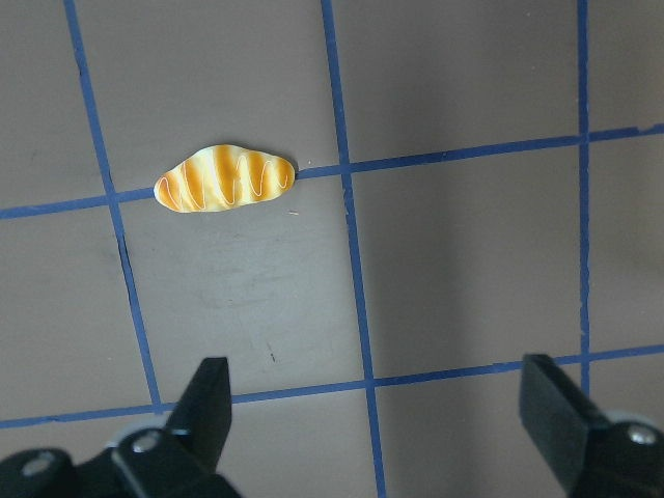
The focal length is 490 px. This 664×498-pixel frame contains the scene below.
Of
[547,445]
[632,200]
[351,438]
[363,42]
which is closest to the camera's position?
[547,445]

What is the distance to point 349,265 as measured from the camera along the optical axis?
1.660 ft

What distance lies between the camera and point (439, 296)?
514 mm

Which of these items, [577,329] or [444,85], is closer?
[444,85]

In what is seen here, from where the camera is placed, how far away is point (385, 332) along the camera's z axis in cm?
52.3

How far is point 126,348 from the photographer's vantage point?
0.525 m

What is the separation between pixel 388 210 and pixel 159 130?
239 mm

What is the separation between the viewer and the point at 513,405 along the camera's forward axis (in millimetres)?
544

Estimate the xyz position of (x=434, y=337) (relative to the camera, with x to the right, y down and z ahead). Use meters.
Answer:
(0.101, 0.098, 0.525)

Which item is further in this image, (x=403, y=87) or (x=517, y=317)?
(x=517, y=317)

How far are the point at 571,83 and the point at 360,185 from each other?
225mm

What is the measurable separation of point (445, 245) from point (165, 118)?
1.004ft

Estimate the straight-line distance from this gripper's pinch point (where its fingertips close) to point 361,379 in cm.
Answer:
39.1

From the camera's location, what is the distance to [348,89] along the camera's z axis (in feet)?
1.531

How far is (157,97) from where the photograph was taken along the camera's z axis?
1.530 feet

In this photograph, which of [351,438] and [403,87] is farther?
[351,438]

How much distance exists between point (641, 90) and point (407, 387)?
0.383 meters

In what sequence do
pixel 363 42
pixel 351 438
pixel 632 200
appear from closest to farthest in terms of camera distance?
1. pixel 363 42
2. pixel 632 200
3. pixel 351 438

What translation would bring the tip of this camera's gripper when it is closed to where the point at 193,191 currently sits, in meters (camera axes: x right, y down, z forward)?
(-0.152, -0.092, 0.305)

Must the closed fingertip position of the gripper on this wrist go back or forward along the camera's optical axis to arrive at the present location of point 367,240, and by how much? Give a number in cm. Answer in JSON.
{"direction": "forward", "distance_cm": 34.1}

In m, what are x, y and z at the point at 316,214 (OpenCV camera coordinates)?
(-0.024, -0.034, 0.493)

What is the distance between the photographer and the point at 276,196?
0.472 metres

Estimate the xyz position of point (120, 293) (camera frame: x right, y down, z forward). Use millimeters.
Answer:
(-232, 48, 511)

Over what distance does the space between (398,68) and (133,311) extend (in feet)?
1.209

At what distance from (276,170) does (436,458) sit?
372mm

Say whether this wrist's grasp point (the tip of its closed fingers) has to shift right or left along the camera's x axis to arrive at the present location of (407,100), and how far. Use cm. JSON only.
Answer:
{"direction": "right", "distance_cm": 5.3}

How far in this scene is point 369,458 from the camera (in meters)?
0.558
